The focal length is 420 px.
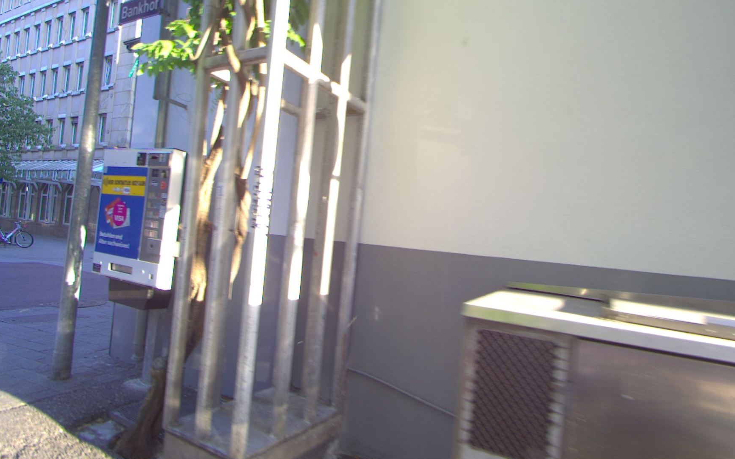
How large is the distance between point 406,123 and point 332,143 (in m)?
0.54

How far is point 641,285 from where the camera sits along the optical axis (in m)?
2.00

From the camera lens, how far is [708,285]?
1.87 meters

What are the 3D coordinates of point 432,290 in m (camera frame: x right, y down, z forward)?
(0.41, 0.36, 2.57)

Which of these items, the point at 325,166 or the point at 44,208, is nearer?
the point at 325,166

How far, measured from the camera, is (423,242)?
8.64 ft

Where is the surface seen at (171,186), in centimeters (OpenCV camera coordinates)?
(-147, -31, 324)

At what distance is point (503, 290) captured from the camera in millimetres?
2283

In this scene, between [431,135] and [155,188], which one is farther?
[155,188]

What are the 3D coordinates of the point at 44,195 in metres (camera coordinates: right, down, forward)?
(-19.60, -1.99, 26.49)

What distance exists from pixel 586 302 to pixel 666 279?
38 centimetres

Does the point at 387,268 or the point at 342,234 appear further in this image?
the point at 342,234

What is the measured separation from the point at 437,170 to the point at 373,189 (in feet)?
1.56

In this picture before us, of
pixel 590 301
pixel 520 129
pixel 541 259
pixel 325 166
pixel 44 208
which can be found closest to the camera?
pixel 590 301

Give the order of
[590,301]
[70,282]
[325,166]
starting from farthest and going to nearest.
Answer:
[70,282]
[325,166]
[590,301]

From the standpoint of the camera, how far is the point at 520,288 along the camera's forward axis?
230 centimetres

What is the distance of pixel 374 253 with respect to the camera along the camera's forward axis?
2.80 metres

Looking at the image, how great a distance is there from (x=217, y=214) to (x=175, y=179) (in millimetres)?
1264

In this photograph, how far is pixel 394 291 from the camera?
8.80 ft

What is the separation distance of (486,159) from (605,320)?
106 centimetres

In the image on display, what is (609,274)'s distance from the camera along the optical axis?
2083 mm

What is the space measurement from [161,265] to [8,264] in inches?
498

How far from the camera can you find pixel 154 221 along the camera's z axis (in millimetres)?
3242
